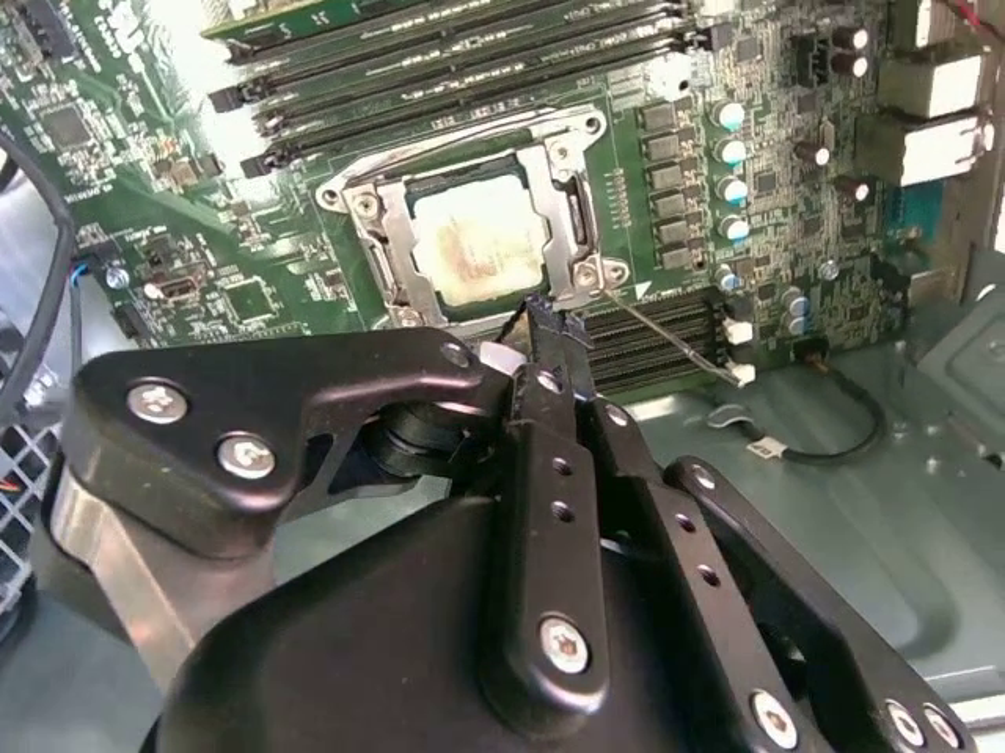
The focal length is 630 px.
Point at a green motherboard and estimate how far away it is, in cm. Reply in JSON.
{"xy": [274, 168], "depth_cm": 21.0}
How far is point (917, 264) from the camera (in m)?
0.225
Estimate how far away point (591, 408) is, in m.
0.127
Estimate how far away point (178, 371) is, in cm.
7.5
